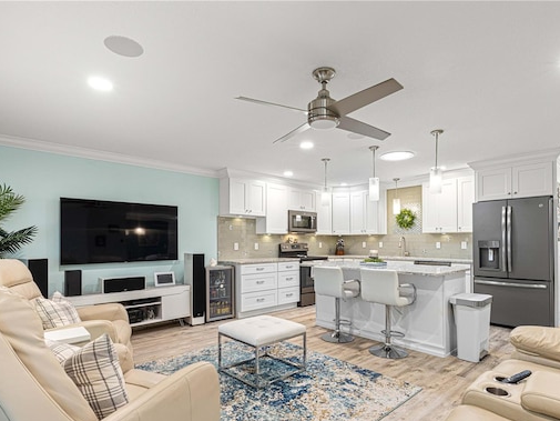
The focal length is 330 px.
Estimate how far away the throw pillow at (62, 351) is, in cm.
143.9
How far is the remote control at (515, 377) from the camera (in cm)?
165.2
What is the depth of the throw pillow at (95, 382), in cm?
128.7
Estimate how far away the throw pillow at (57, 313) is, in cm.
259.2
